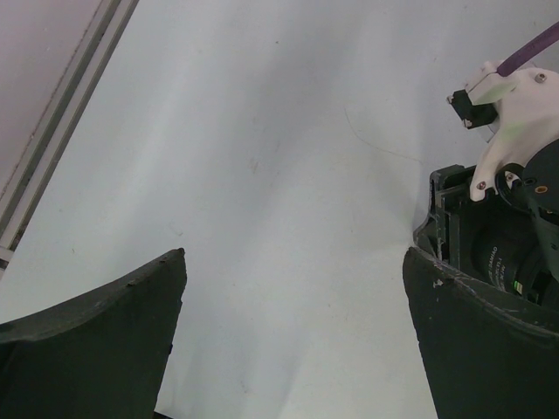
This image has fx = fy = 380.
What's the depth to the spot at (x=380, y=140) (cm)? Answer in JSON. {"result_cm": 36.4}
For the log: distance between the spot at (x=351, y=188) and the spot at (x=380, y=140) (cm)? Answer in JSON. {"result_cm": 5.7}
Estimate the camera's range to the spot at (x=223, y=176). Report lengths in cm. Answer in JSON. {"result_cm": 35.9}
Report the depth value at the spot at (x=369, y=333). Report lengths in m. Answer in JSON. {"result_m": 0.344}
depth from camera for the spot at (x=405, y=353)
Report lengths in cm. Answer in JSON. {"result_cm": 34.2}
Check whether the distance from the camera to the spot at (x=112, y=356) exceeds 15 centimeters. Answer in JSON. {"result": false}
